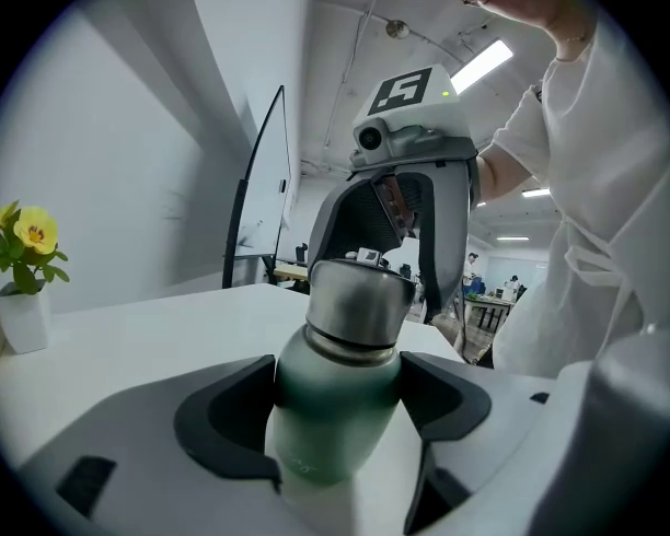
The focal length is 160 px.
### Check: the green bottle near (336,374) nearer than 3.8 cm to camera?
no

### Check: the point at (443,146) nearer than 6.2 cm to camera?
no

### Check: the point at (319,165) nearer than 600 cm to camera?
yes

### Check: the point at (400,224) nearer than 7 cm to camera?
no

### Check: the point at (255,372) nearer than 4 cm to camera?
no

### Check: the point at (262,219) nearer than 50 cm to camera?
no

